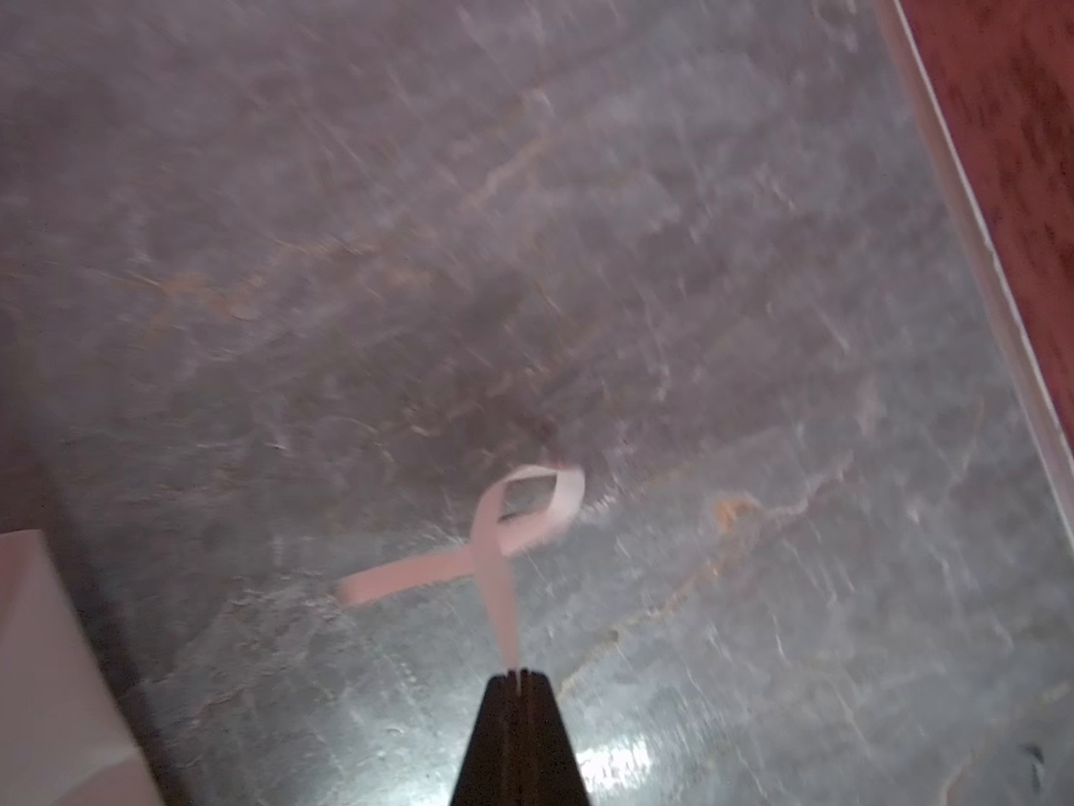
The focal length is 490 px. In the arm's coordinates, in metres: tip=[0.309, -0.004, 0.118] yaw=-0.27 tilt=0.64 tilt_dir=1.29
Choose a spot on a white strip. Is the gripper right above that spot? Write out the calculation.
White strip: at (488, 542)
Where the gripper would land: (514, 605)
Gap right in the image ~ -0.011 m
Gap up in the image ~ 0.024 m
Image right, in the arm's axes = (cos(yaw), sin(yaw)) = (cos(-0.27), sin(-0.27)) = (0.964, -0.267)
Image up, in the arm's axes = (-sin(yaw), cos(yaw)) = (0.267, 0.964)
Move = gap right * image right + gap up * image up = -0.011 * (0.964, -0.267) + 0.024 * (0.267, 0.964) = (-0.004, 0.026) m
New position = tip + move = (0.309, -0.004) + (-0.004, 0.026) = (0.305, 0.022) m
Distance to move = sqrt((-0.004)**2 + 0.026**2) = 0.026 m
Lined up (within 0.02 m)? 0.026 >= 0.02, so no
